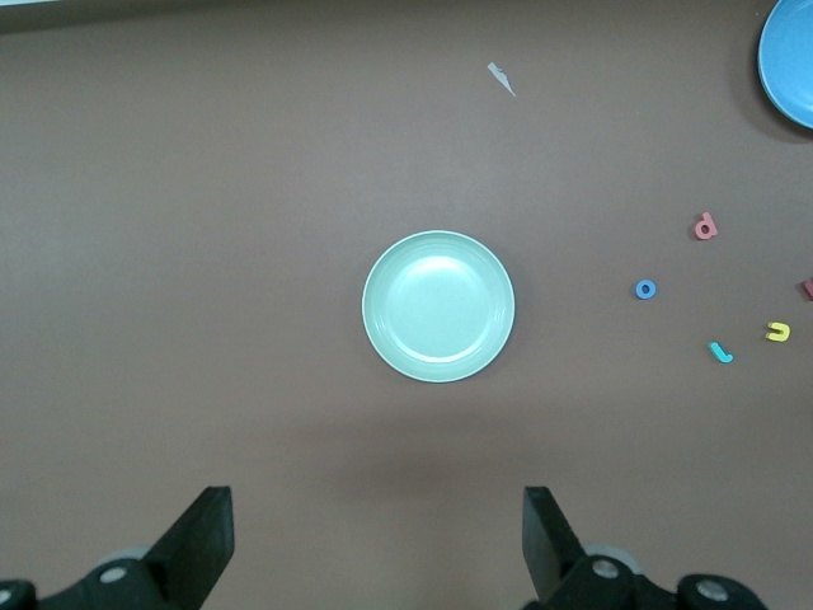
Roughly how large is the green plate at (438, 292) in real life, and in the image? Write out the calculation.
Actual size ~ 19.7 cm
Edges: (438, 230), (438, 381)
Size in pixels = 381 - 230 = 151 px
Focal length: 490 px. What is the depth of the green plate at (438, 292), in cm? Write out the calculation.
Depth = focal length * actual size / size in pixels = 490 * 19.7 / 151 = 63.9 cm
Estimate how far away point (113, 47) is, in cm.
67.3
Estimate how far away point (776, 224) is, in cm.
63.0
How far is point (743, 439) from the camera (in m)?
0.648
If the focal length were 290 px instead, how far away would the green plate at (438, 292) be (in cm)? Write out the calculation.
Depth = focal length * actual size / size in pixels = 290 * 19.7 / 151 = 37.8 cm
